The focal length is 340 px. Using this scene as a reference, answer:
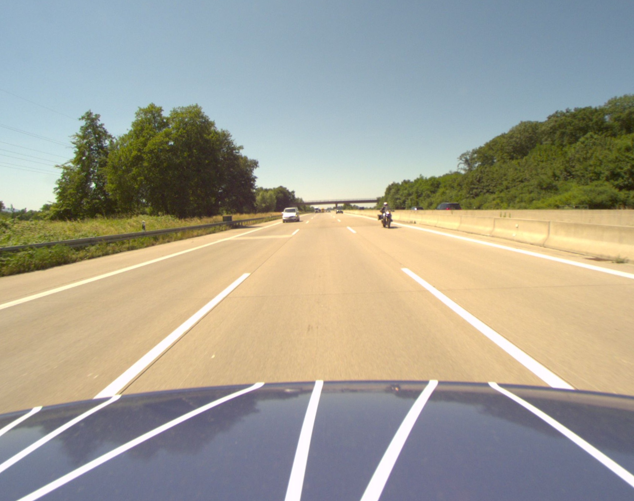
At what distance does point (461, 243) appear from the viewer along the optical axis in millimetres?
13374

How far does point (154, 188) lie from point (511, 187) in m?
60.0

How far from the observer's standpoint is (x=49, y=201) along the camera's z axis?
44.4m

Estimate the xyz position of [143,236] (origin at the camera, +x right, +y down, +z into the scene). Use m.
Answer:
(-8.96, -0.77, 17.62)

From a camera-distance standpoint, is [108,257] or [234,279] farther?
[108,257]

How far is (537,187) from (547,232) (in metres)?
46.5

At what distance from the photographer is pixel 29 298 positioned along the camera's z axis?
7.31 meters

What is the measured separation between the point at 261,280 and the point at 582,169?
184ft

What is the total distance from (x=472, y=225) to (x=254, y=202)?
198ft

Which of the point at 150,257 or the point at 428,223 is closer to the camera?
the point at 150,257

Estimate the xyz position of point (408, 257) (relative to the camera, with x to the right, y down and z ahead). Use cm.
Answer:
(286, 18, 1059)

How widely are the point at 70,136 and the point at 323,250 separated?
2019 inches

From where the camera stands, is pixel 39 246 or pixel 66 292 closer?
pixel 66 292

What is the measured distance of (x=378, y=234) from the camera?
19.2 metres

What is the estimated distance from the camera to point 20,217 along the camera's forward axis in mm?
14959

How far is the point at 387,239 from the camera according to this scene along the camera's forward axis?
16.1 meters

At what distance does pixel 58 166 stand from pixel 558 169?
72550 mm

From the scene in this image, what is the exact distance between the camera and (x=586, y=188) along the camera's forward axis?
43179 mm

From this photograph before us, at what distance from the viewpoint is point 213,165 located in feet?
111

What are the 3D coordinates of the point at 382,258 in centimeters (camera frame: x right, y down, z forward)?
(203, 20, 1046)

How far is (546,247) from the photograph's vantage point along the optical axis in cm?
1059

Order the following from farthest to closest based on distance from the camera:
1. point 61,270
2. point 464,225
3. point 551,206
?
point 551,206 > point 464,225 > point 61,270

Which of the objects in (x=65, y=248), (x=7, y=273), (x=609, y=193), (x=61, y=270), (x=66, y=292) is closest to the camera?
(x=66, y=292)
